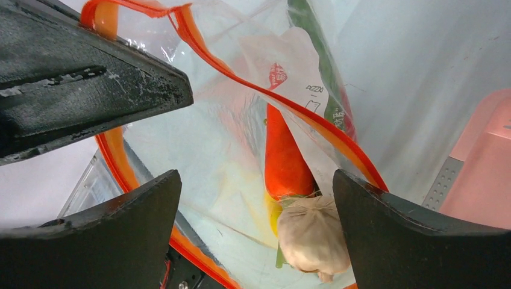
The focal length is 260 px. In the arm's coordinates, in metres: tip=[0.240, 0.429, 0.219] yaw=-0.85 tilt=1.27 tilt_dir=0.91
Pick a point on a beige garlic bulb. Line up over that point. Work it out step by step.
Beige garlic bulb: pixel (311, 237)
Where the gripper would land: (343, 205)
Gap right in the picture: about 0.026 m (measured in the arm's xy plane; from this camera angle, the point appears left of the landing spot)
Gap up in the picture: about -0.033 m
Picture right, in the arm's axes = (cos(yaw), sin(yaw)) = (cos(-0.85), sin(-0.85)) = (0.660, -0.751)
Picture up, in the arm's axes = (-sin(yaw), cos(yaw)) = (0.751, 0.660)
Move = gap right * picture right + gap up * picture up = 0.026 * (0.660, -0.751) + (-0.033) * (0.751, 0.660) = (-0.008, -0.041) m
Target = tip + move = (0.240, 0.429) + (-0.008, -0.041) = (0.232, 0.388) m
Distance to move = sqrt((-0.008)^2 + (-0.041)^2) = 0.042 m
Already lined up (within 0.02 m)? 0.042 >= 0.02, so no
